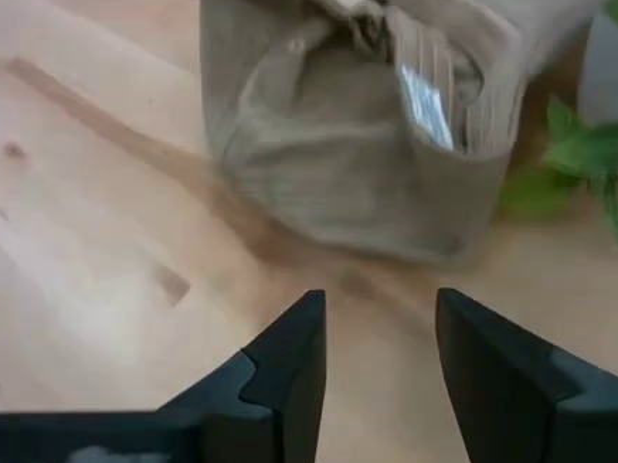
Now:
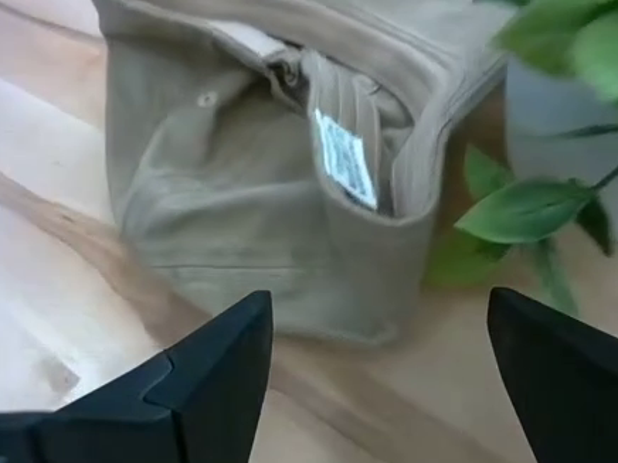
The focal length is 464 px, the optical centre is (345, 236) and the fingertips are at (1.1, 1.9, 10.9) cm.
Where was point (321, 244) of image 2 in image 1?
[403, 177]
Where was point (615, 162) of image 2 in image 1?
out of view
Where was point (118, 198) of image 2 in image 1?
[217, 133]
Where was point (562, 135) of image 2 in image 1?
out of view
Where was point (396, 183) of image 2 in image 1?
[471, 128]
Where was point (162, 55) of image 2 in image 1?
[252, 2]
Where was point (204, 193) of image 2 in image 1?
[297, 129]
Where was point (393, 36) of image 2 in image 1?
out of view
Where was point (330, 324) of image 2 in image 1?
[411, 245]
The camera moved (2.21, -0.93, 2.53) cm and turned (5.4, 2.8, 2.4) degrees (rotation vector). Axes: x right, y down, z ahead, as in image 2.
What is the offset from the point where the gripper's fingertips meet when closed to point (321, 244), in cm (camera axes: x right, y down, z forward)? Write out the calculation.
Match in image 1: (403, 177)
Lens distortion: small
With the camera's turn undone = (403, 177) rotated by (-5.4, -2.8, -2.4) degrees = (378, 219)
Parallax in x = 378 − 321 = 57 px
Pixels from centre = 378 − 345 = 33 px
Depth = (focal length × move right − pixels from centre × move ahead) / parallax = (464 × 2.21 − 33 × 2.53) / 57 = (1025.44 − 83.49) / 57 = 941.95 / 57 = 16.5 cm
Right of the camera = (x − centre x) × depth / focal length = (321 − 345) × 16.5 / 464 = -0.9 cm
Down from the camera = (y − centre y) × depth / focal length = (244 − 236) × 16.5 / 464 = 0.3 cm
Offset = (right, down, depth) − fingertips = (-0.9, 0.3, 16.5) − (1.1, 1.9, 10.9) = (-2.0, -1.6, 5.6) cm
If I closed now, would that point be between the fingertips? no
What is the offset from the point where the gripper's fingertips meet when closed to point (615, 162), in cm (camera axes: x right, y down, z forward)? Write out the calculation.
Match in image 1: out of view, so can't triangulate
Estimated depth ≈ 11.7 cm
Right of the camera = (x − centre x) × depth / focal length = (615 − 345) × 11.7 / 464 = 6.8 cm
Down from the camera = (y − centre y) × depth / focal length = (162 − 236) × 11.7 / 464 = -1.9 cm
Offset = (right, down, depth) − fingertips = (6.8, -1.9, 11.7) − (1.1, 1.9, 10.9) = (5.7, -3.8, 0.8) cm
If I closed now, would that point be between the fingertips? no
